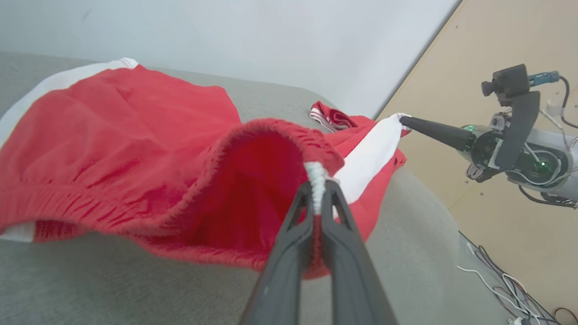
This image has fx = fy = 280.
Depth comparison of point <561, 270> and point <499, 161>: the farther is point <561, 270>.
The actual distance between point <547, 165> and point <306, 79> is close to 70.6 centimeters.
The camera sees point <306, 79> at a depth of 87.6 centimeters.
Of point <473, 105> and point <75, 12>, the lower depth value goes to point <75, 12>.
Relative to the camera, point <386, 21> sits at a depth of 93.8 centimeters.
